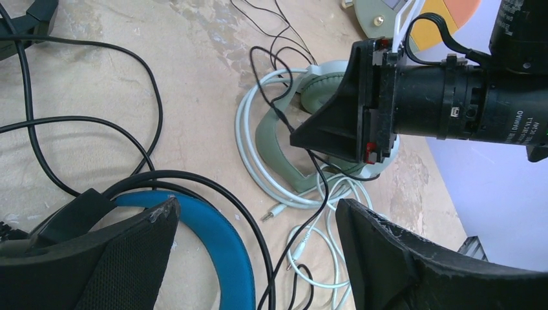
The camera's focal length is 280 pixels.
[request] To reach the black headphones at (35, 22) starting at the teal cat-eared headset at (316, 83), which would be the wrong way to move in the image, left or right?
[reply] right
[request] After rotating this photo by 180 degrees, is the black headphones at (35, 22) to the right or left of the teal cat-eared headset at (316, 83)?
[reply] right
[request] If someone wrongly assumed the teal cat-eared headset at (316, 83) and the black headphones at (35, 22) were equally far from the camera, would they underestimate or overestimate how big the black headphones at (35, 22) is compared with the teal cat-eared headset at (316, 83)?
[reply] overestimate
